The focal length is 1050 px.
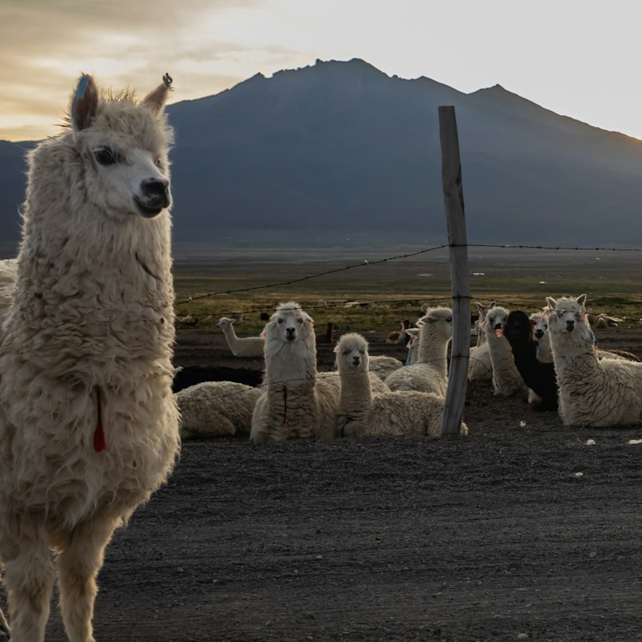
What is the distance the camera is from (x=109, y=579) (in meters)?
5.71

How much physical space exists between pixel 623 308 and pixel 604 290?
92.7 feet

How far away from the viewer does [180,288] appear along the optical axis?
75.8 m

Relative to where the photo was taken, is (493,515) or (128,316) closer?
(128,316)

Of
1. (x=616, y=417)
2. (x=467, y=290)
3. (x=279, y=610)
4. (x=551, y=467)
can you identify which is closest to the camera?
(x=279, y=610)

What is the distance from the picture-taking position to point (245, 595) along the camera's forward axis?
5403 millimetres

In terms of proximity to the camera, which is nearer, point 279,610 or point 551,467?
point 279,610

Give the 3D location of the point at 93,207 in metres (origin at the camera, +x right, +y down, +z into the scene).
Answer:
(-0.94, -0.47, 4.32)

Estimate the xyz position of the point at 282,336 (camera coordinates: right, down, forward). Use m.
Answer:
(-0.43, 0.17, 11.59)

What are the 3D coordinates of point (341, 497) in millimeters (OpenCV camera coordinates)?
(145, 1259, 7509)

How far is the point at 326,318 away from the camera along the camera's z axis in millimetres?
39498

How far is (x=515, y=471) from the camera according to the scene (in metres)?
8.19

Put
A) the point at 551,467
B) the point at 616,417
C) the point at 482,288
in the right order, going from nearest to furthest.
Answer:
1. the point at 551,467
2. the point at 616,417
3. the point at 482,288

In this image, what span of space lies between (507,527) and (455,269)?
4.48 meters

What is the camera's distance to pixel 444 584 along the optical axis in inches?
217

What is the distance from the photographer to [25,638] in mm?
4236

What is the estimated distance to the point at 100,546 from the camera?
453 centimetres

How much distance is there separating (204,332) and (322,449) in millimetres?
21938

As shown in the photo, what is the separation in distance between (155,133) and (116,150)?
212mm

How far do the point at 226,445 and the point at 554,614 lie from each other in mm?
5691

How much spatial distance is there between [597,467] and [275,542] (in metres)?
3.16

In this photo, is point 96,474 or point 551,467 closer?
point 96,474

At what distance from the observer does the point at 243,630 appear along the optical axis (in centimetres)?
492
